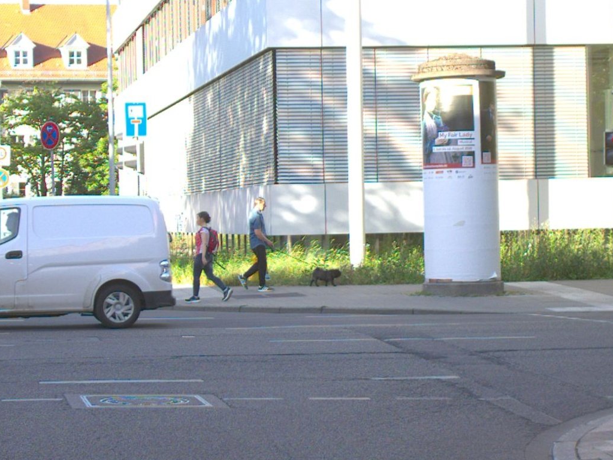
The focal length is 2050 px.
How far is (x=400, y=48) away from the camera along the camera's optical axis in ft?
156

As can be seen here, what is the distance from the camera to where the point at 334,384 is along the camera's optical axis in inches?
723

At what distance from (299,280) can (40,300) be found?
12946mm

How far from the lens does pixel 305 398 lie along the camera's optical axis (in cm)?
1698

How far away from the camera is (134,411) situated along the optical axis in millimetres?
15806

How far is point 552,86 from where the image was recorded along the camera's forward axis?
4808 cm

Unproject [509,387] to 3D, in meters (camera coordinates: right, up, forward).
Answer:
(1.79, -1.38, 18.23)

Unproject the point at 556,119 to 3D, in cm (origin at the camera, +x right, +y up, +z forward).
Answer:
(581, 255, 4808)

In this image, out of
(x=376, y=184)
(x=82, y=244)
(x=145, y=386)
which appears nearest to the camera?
(x=145, y=386)

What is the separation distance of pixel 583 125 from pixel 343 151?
5.69 m

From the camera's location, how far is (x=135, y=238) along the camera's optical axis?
28.2m

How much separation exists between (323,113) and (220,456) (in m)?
34.3

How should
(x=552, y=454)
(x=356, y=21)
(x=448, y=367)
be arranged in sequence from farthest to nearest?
(x=356, y=21) → (x=448, y=367) → (x=552, y=454)

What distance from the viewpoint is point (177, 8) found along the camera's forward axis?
74167 mm

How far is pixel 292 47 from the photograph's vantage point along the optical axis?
4731 cm

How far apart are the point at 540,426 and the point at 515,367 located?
4.93 m

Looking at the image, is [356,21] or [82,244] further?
[356,21]

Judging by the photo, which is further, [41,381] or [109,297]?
[109,297]

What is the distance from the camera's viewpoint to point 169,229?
92.9 ft

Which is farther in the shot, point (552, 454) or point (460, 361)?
point (460, 361)

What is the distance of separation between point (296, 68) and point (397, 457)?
34161mm

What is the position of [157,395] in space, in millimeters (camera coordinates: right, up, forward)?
(-1249, -1376, 17163)

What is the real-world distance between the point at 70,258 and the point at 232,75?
2955 centimetres
